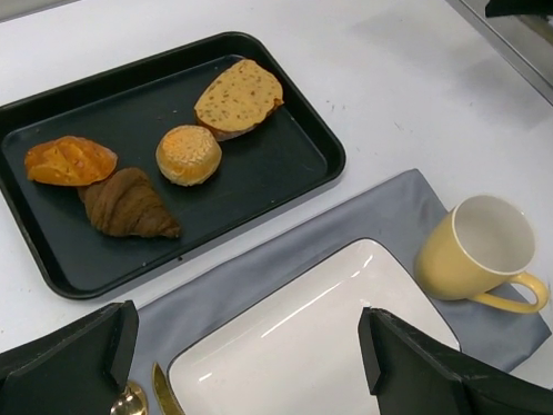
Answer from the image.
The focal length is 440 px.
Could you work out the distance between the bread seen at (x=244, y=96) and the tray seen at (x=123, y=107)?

Just about 13.9 centimetres.

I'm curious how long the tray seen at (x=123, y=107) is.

I'd put the tray seen at (x=123, y=107) at 33.8 centimetres.

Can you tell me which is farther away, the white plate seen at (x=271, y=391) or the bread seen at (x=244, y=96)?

Looks like the bread.

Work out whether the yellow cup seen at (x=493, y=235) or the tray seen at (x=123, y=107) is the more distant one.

The tray is more distant.

